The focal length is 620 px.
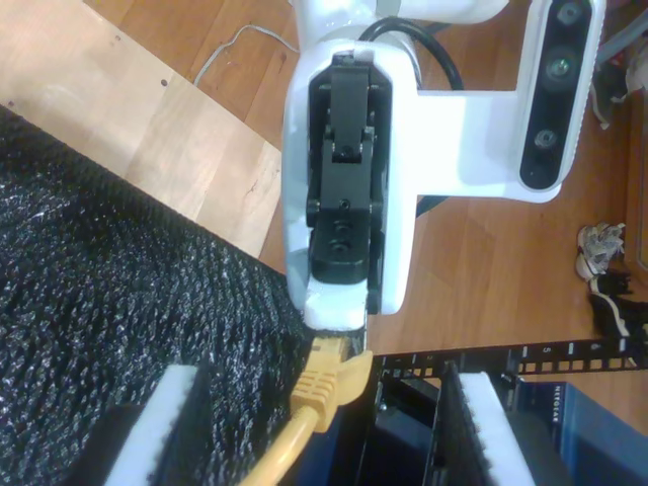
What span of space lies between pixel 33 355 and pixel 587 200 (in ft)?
10.17

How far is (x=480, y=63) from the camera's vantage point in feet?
8.43

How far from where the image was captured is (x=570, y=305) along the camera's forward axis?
2854mm

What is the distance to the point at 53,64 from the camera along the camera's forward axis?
1.969 ft

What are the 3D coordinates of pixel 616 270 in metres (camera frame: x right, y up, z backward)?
(1.469, -0.154, -3.208)

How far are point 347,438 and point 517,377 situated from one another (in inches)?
8.21

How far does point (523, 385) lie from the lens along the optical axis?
1.812ft

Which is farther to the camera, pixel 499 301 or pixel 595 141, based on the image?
pixel 595 141

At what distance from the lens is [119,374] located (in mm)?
490

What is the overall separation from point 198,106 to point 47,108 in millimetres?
170

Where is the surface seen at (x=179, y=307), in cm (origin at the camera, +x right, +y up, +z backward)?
(-13.0, -5.7, -53.0)

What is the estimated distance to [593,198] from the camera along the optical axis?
10.498ft

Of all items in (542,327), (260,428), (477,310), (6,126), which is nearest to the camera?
(6,126)

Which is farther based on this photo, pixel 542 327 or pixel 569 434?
pixel 542 327

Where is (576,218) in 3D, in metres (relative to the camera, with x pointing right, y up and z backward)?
(1.197, 0.111, -3.032)

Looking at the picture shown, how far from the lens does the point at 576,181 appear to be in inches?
122.02

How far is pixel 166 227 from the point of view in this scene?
0.54 m

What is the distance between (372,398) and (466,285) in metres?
1.69

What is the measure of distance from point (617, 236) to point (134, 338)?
318.4 cm

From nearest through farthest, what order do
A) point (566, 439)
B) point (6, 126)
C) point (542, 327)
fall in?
1. point (6, 126)
2. point (566, 439)
3. point (542, 327)

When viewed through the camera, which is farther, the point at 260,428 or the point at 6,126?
the point at 260,428

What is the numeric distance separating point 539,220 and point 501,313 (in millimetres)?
563

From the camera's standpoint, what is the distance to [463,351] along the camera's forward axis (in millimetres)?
623
